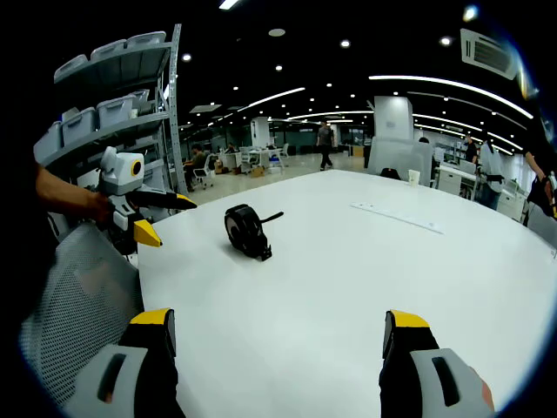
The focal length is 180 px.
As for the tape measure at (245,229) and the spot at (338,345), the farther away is the tape measure at (245,229).
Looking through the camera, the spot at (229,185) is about 386cm away.
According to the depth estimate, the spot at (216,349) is 16cm from the camera.
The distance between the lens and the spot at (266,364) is 15cm.
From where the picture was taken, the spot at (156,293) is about 25cm away.
